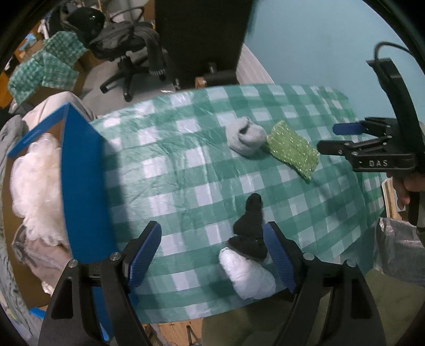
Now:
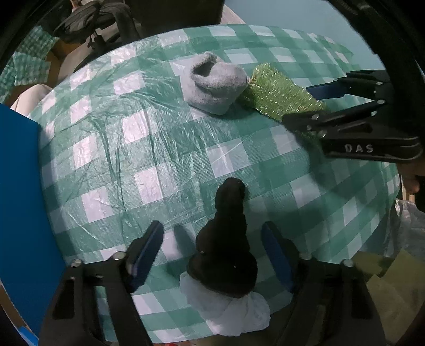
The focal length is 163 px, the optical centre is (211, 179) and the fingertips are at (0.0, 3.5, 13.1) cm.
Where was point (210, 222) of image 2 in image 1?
[242, 217]
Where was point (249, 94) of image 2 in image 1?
[267, 143]
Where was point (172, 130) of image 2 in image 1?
[219, 162]
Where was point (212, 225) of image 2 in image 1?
[243, 219]
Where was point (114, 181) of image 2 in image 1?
[179, 190]
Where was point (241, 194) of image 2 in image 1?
[260, 203]
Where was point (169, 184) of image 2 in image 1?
[216, 195]
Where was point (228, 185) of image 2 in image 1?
[253, 197]
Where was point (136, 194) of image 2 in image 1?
[194, 200]
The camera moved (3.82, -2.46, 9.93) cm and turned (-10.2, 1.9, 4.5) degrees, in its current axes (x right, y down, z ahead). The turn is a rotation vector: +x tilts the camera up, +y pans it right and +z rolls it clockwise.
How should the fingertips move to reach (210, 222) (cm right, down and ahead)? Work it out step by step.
In image 1: (242, 217)
Lens distortion: small
With the camera's turn undone = (242, 217) rotated by (10.2, -1.9, -4.5) degrees = (237, 185)
Shift in y = 185 - 222 = -37 px
Pixels from centre = 185 - 179 = 6 px
Depth = (focal length · move down - pixels from centre · move ahead) / shift = (163 · (-2.46) - 6 · 9.93) / (-37) = (-400.98 - 59.58) / (-37) = -460.56 / (-37) = 12.4 cm
Right of the camera = (x - centre x) · depth / focal length = (210 - 211) · 12.4 / 163 = -0.1 cm
Down from the camera = (y - centre y) · depth / focal length = (222 - 179) · 12.4 / 163 = 3.3 cm
From the fingertips = (right, down, depth) - fingertips = (-0.1, 3.3, 12.4) - (0.0, 3.5, 13.1) = (-0.1, -0.2, -0.7) cm
Would the fingertips close on that exact spot? yes
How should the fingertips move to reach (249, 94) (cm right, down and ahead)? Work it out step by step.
In image 1: (267, 143)
Lens distortion: too large to triangulate
Depth ≈ 14.5 cm
Right of the camera ≈ 3.8 cm
Down from the camera ≈ -8.6 cm
From the fingertips = (right, down, depth) - fingertips = (3.8, -8.6, 14.5) - (0.0, 3.5, 13.1) = (3.8, -12.1, 1.4) cm
Would the fingertips close on that exact spot? no
